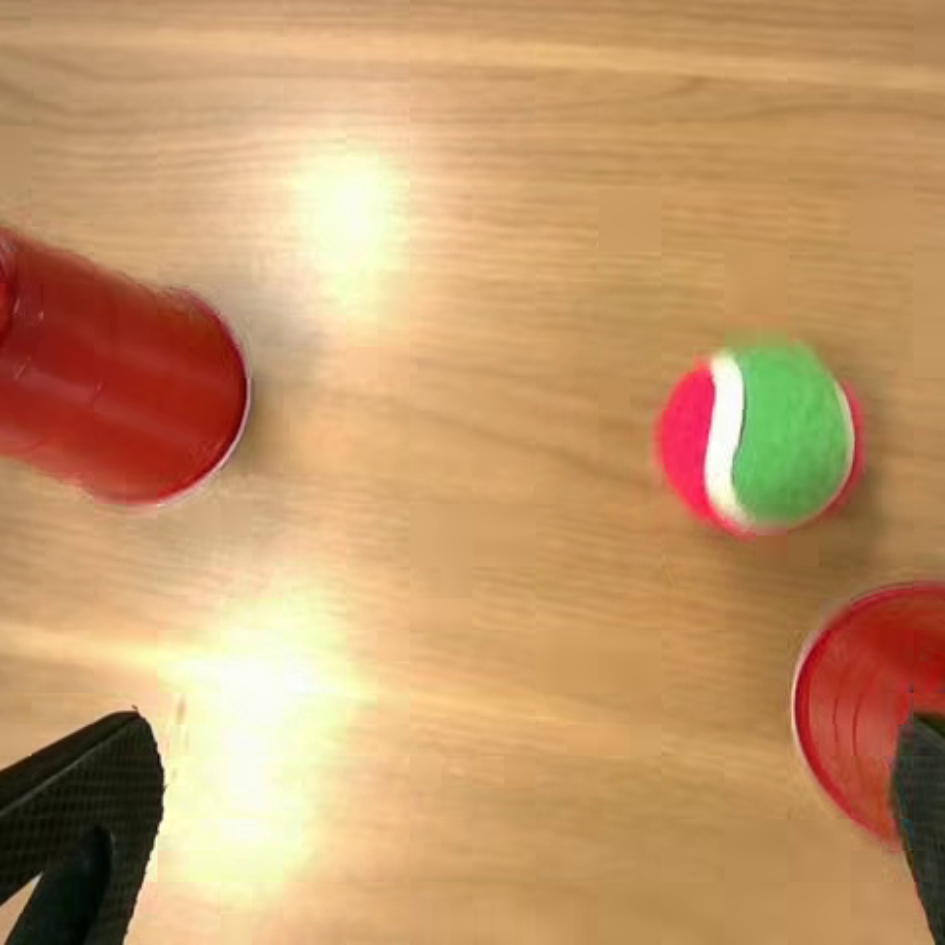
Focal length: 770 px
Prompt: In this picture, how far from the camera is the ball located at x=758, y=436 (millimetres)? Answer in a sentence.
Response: The ball located at x=758, y=436 lies at roughly 234 mm from the camera.

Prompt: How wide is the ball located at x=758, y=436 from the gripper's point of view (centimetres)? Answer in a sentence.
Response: To fit around the ball located at x=758, y=436, the fingers should spread 6.1 cm.

